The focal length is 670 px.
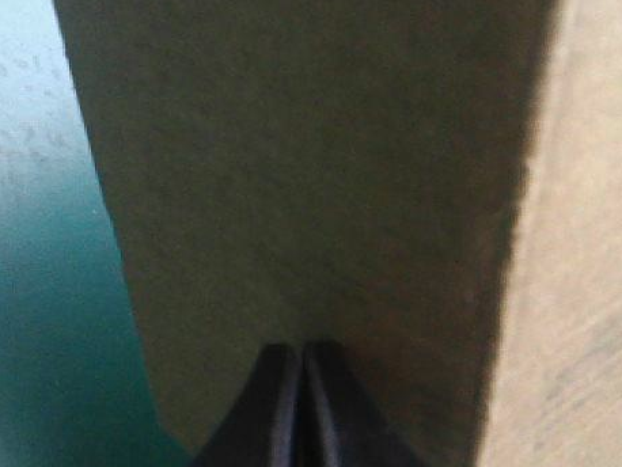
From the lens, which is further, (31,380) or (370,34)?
(31,380)

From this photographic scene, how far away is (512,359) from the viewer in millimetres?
99

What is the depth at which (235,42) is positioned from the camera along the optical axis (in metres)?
0.11

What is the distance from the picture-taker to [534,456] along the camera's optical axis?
12.3cm

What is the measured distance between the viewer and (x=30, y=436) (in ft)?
1.08

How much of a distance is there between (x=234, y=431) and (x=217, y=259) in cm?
6.3

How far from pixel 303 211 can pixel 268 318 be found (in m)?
0.03

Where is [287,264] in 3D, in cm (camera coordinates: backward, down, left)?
(-12.5, 0.6, 0.4)

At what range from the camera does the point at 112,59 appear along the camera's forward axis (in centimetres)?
14.4

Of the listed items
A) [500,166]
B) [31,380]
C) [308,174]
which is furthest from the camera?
[31,380]

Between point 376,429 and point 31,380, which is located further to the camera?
point 31,380

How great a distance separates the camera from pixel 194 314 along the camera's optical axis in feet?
0.55

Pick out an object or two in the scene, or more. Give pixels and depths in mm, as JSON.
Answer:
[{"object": "brown board", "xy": [315, 128], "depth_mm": 102}]

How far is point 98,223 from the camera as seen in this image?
371 mm

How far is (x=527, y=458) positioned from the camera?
121mm

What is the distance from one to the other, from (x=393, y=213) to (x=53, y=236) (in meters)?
0.30

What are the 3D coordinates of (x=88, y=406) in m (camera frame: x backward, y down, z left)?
(-0.349, 0.090, 0.115)

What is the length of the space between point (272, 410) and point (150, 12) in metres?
0.08
